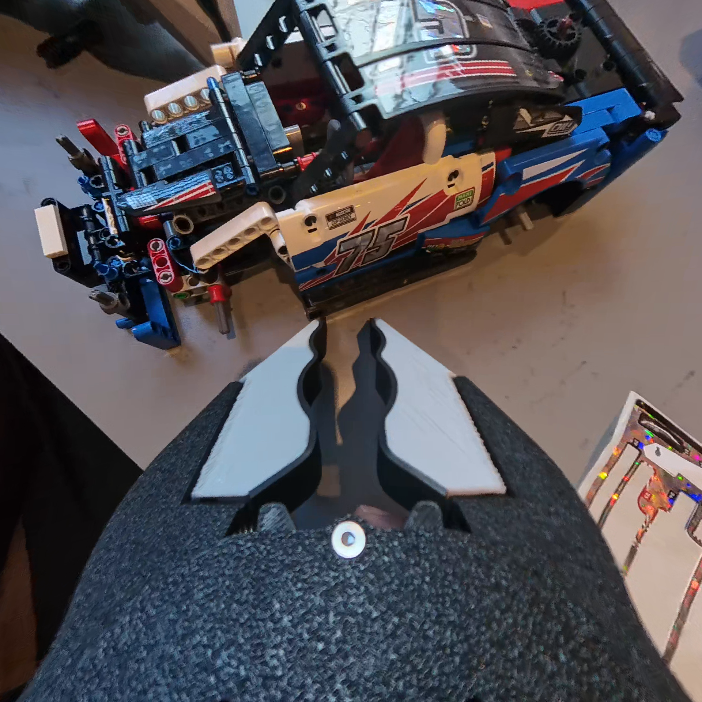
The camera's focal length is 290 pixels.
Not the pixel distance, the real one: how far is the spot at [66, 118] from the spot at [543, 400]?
31.2 cm
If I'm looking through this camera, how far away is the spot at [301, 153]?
The spot at [301, 153] sits about 13.5 cm away.
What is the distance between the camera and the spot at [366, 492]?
Roughly 13.9 cm from the viewpoint.
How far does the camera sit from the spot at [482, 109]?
I'd estimate 11.4 cm.
